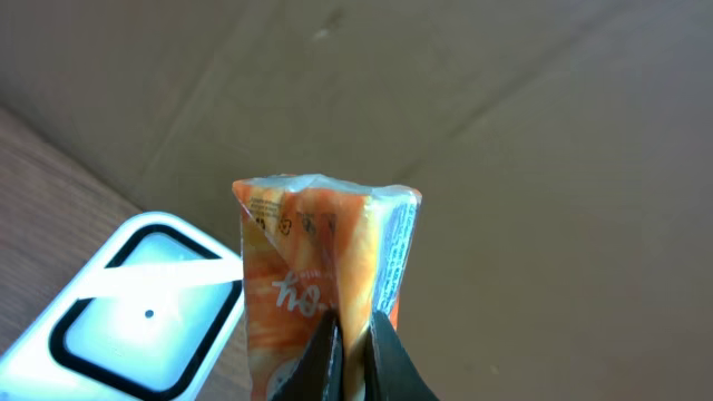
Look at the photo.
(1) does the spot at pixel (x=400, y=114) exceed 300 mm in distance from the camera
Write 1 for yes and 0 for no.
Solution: 0
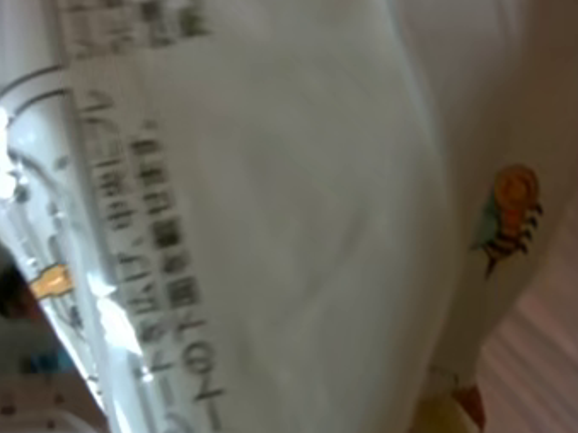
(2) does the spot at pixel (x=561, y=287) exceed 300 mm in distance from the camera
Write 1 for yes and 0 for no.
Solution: 0
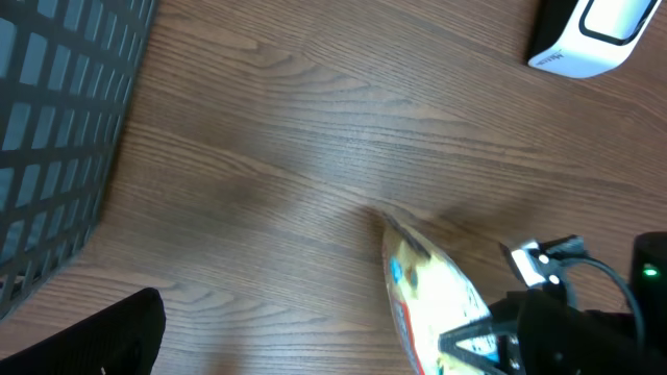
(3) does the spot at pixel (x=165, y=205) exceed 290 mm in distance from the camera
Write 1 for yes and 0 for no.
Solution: 1
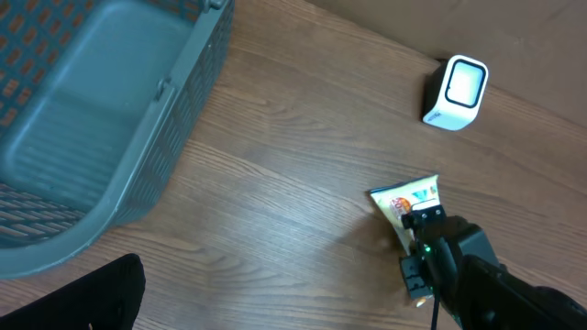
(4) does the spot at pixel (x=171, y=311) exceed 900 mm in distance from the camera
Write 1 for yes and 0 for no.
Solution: 0
